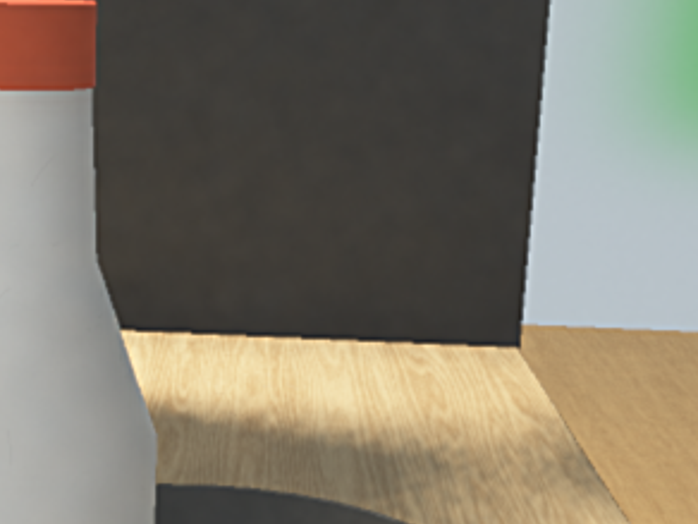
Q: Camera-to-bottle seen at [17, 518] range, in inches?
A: 12.1
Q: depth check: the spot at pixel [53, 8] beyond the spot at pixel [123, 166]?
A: no
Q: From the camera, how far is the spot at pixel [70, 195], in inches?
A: 12.4
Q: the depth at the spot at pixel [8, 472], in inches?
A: 12.0
